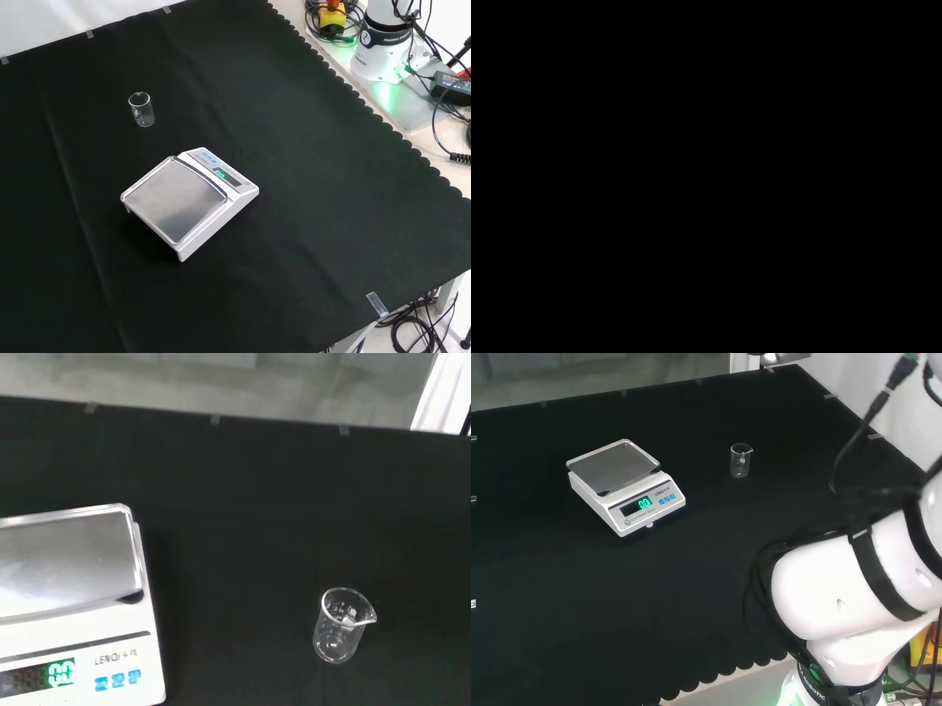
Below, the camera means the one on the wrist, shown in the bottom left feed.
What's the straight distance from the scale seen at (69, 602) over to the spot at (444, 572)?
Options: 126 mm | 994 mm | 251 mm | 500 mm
500 mm
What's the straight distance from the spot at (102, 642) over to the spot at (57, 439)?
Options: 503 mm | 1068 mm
503 mm
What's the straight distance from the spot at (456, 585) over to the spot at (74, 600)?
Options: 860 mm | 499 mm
499 mm
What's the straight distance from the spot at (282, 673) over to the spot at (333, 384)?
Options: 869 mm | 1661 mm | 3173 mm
869 mm
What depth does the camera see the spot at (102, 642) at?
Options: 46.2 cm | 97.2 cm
46.2 cm
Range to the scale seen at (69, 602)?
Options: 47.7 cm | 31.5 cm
47.7 cm
